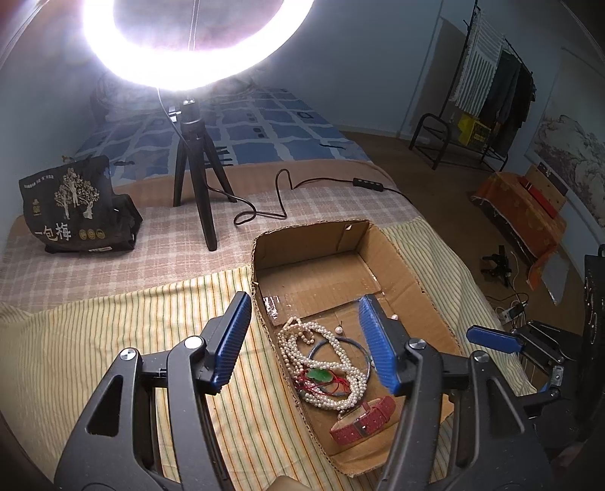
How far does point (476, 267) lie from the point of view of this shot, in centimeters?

around 86.7 centimeters

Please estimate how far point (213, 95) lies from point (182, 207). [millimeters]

around 723 millimeters

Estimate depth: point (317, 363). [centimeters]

around 21.0 centimeters

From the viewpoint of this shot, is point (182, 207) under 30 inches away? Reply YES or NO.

YES

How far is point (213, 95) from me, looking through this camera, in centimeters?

around 79.1 centimeters

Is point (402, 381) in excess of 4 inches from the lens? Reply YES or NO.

NO

